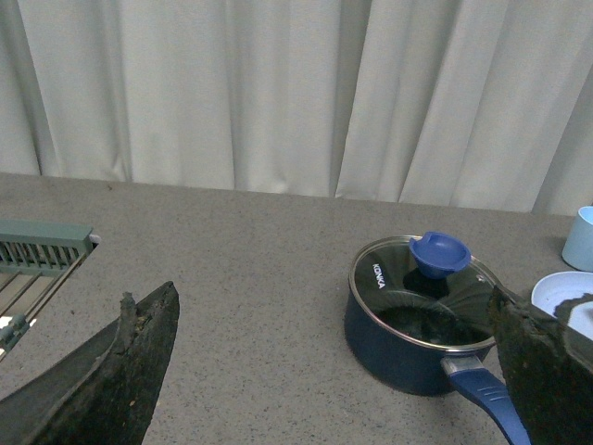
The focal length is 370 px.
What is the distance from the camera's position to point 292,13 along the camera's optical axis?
55.4cm

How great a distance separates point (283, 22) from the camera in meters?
0.56

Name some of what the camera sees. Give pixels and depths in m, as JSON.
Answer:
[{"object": "pot", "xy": [398, 348], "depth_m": 0.351}, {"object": "green rack", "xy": [42, 248], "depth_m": 0.594}]

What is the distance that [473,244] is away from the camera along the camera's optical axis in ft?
2.06

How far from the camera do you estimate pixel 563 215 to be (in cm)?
73.1

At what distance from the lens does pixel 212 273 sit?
523 mm

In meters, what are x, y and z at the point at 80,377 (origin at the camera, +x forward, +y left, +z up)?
(0.065, 0.038, -0.026)

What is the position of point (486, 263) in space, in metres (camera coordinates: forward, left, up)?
(0.583, -0.303, -0.056)

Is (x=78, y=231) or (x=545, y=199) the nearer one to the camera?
(x=78, y=231)

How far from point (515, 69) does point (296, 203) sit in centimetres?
42.2

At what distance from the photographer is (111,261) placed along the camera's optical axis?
0.54m

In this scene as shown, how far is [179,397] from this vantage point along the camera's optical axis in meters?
0.37

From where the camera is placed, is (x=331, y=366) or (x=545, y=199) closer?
(x=331, y=366)

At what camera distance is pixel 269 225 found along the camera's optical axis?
0.63 m

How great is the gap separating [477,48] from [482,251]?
318mm

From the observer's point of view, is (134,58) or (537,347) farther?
(134,58)

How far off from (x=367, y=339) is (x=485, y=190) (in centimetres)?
47.1

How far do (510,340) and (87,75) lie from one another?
73.0 centimetres
